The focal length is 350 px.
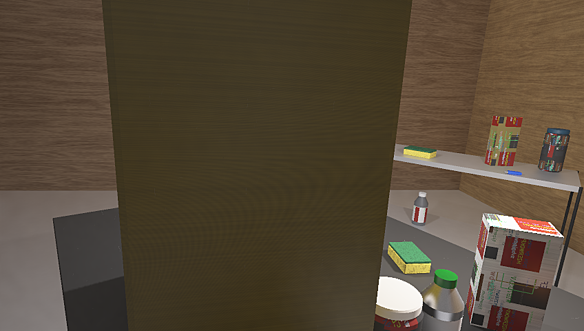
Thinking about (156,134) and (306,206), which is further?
(306,206)

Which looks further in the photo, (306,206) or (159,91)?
(306,206)

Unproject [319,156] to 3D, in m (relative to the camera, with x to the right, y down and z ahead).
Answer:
(0.026, -0.008, 0.330)

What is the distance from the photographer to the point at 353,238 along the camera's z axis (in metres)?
0.361

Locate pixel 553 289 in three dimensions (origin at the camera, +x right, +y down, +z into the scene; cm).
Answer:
(53.1, 25.1, 70.5)

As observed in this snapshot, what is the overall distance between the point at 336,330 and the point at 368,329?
0.039 meters

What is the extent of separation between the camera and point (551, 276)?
531 mm

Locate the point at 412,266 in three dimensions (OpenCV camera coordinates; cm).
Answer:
(25.5, 21.3, 73.2)

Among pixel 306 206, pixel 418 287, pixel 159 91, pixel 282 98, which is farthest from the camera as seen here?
pixel 418 287

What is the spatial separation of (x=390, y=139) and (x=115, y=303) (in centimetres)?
54.7

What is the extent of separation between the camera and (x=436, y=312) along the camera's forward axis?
0.477 metres

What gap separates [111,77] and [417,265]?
2.210 ft

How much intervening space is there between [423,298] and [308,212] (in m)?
0.273

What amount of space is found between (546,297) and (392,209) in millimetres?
1105

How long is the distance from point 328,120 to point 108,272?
60.1cm

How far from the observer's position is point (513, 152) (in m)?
1.277

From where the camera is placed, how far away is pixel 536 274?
537 mm

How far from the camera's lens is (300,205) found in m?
0.338

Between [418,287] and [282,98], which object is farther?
[418,287]

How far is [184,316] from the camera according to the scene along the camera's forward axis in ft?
1.117

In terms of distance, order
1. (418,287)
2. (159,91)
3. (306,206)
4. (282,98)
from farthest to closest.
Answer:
(418,287)
(306,206)
(282,98)
(159,91)

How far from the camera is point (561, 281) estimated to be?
2.259 m

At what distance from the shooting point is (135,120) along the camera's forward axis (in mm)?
287
